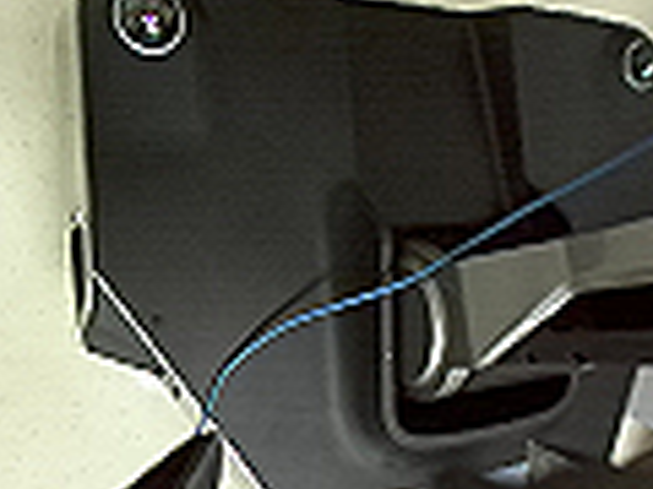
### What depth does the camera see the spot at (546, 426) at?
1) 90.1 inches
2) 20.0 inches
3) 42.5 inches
2)

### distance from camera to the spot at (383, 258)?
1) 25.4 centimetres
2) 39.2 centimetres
2)

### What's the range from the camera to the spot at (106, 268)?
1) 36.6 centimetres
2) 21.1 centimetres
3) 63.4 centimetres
1)

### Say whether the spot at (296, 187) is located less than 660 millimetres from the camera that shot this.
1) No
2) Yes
2)

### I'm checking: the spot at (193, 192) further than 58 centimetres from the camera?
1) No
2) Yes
1)

